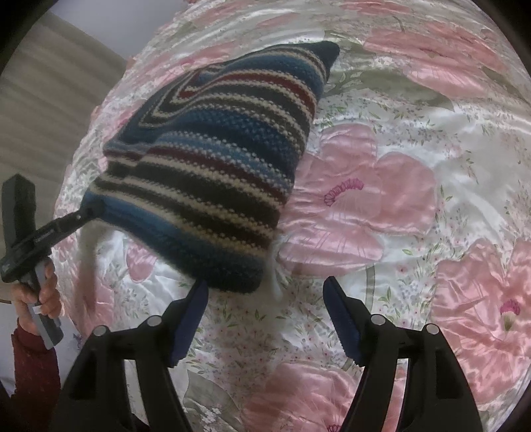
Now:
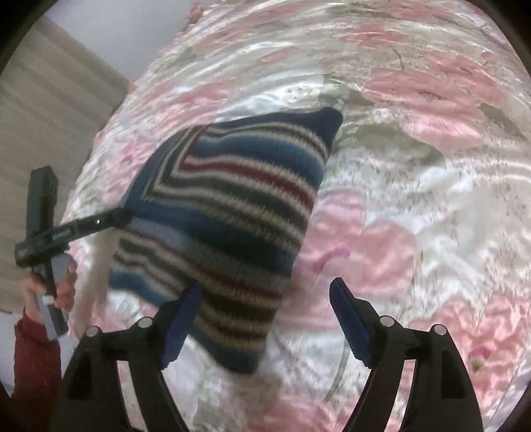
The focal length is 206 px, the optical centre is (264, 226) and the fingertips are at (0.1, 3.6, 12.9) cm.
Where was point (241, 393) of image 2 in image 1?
[240, 363]
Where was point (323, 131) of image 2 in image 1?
[321, 53]
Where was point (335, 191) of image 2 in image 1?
[342, 125]
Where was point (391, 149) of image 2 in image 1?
[397, 90]
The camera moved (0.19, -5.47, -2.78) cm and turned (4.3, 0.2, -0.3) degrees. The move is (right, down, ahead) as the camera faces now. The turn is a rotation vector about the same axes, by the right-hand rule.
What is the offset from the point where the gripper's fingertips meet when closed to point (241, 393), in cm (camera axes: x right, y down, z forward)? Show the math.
In image 1: (240, 363)
Lens distortion: too large to triangulate
Depth ≈ 18.1 cm
Right of the camera ≈ -2.7 cm
Down from the camera ≈ 19.5 cm
Offset = (right, down, depth) - fingertips = (-2.7, 19.5, 18.1) - (0.1, 3.6, 12.9) = (-2.8, 15.9, 5.2) cm
Would closing now pinch that exact spot? no
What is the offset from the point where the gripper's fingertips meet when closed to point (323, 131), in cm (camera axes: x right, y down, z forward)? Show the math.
In image 1: (321, 53)
Lens distortion: too large to triangulate
Depth ≈ 20.3 cm
Right of the camera ≈ 6.5 cm
Down from the camera ≈ -10.5 cm
Offset = (right, down, depth) - fingertips = (6.5, -10.5, 20.3) - (0.1, 3.6, 12.9) = (6.4, -14.1, 7.4) cm
Would closing now pinch that exact spot? no
